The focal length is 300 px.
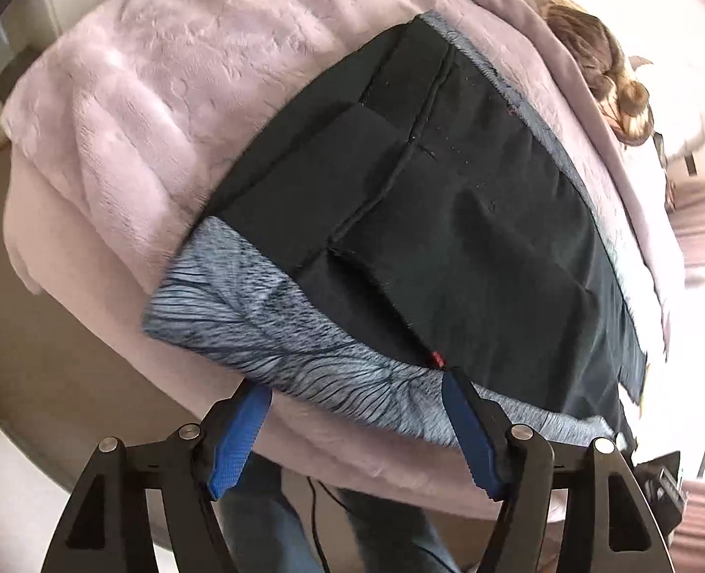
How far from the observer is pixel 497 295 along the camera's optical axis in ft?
0.593

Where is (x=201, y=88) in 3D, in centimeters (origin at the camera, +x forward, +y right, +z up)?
(13.0, -8.6, 11.3)

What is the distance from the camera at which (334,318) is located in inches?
5.30

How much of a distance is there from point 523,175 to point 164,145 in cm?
25.7

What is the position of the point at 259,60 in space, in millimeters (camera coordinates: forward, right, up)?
(145, -59, 142)

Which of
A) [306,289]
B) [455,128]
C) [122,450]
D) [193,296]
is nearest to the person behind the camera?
[122,450]

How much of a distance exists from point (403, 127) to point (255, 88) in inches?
3.67

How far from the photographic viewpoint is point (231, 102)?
0.138 metres

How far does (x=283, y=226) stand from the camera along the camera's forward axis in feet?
0.420

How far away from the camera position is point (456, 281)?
0.572 feet

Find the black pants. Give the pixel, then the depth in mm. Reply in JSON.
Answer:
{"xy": [477, 232], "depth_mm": 187}

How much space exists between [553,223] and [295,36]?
0.862 feet

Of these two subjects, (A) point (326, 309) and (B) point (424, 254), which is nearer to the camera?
(A) point (326, 309)

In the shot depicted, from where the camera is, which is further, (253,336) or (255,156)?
(255,156)

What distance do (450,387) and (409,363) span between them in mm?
42

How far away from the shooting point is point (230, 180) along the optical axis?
0.124m

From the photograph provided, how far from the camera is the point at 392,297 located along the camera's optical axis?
0.508 ft

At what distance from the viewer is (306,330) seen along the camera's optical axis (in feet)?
0.402
